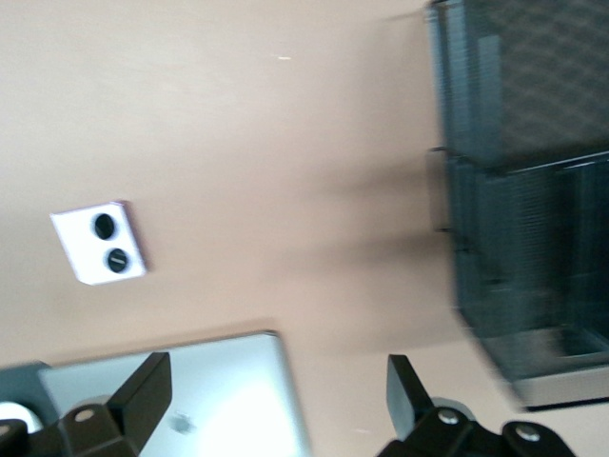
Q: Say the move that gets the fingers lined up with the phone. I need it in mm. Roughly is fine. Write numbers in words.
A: left two hundred twenty-two millimetres, up sixteen millimetres
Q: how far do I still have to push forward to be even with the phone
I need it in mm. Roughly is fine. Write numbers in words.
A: two hundred fifty-five millimetres
